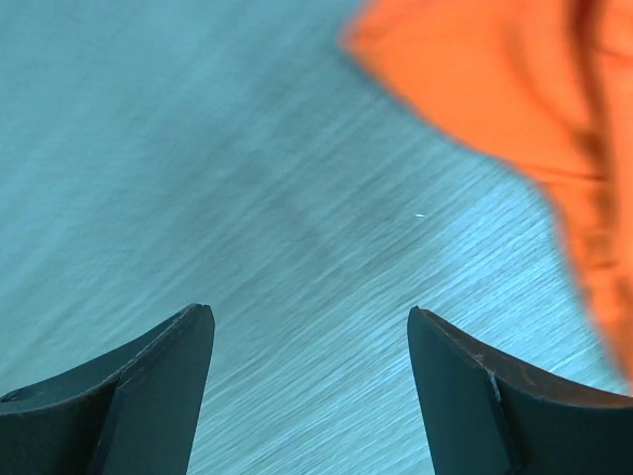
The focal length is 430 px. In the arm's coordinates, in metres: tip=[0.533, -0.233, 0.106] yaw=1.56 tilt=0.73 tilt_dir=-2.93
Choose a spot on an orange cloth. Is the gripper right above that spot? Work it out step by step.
Orange cloth: at (550, 86)
Where the gripper would land: (339, 273)
Error right in the image ~ 0.094 m
Error up in the image ~ 0.088 m
Image right, in the arm's axes = (cos(yaw), sin(yaw)) = (cos(1.56), sin(1.56)) = (0.011, 1.000)
Image up, in the arm's axes = (-sin(yaw), cos(yaw)) = (-1.000, 0.011)
Move = error right * image right + error up * image up = 0.094 * (0.011, 1.000) + 0.088 * (-1.000, 0.011) = (-0.087, 0.095) m
New position = tip + move = (0.533, -0.233) + (-0.087, 0.095) = (0.446, -0.138) m
Length of the move = sqrt((-0.087)**2 + 0.095**2) = 0.129 m
Lined up (within 0.02 m)? 0.129 >= 0.02, so no
